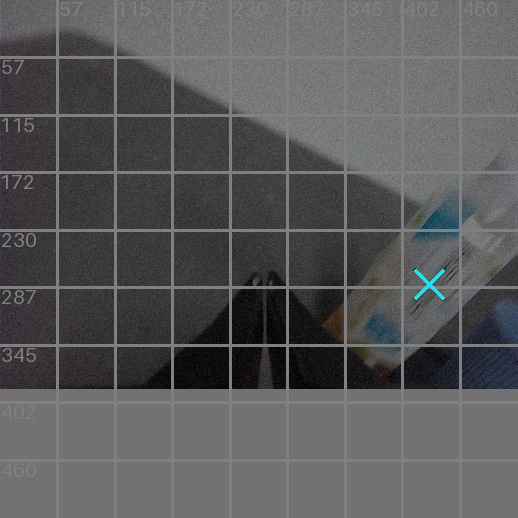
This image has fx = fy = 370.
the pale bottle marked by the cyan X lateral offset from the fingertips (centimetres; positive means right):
10.6
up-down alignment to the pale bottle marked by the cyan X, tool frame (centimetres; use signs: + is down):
6.8
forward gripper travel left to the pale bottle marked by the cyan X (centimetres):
10.1
